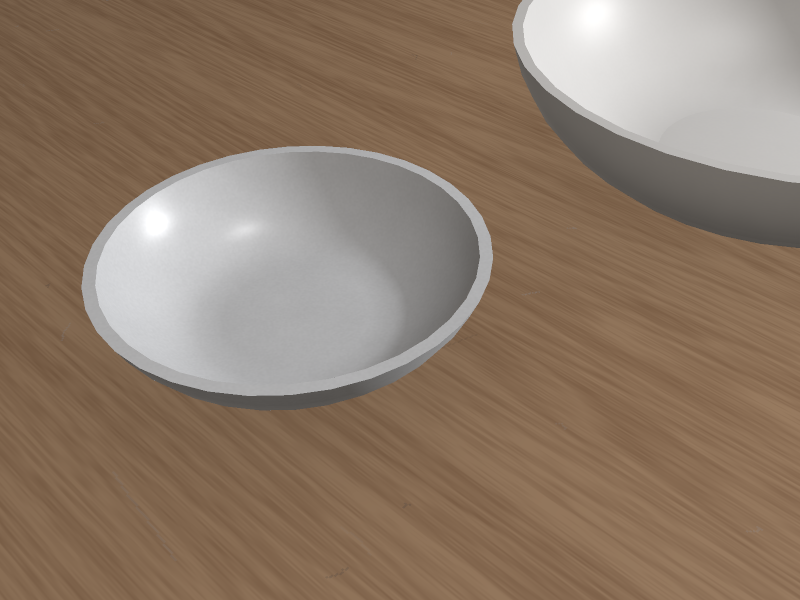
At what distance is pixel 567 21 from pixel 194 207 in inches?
5.26

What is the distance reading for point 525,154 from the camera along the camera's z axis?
0.981 ft

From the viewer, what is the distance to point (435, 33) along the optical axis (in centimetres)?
36.7

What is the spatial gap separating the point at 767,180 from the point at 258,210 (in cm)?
12.7

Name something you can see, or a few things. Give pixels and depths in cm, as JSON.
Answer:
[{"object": "bowl", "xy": [288, 276], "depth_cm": 24.8}]

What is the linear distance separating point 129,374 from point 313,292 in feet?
0.16

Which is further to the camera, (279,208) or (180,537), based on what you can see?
(279,208)

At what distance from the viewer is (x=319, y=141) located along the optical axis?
1.010ft

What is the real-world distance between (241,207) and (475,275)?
0.243ft

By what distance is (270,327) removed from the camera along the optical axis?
0.23 meters

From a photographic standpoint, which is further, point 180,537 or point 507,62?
point 507,62

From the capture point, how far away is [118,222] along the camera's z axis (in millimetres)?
234

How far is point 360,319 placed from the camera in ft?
0.77

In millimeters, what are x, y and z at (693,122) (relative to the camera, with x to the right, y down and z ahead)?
(92, -56, 304)

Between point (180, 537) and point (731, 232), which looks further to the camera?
point (731, 232)

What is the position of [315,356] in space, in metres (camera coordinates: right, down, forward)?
(-0.020, 0.013, 0.225)

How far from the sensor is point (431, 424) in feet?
0.70

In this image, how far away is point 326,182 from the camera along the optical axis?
259 millimetres
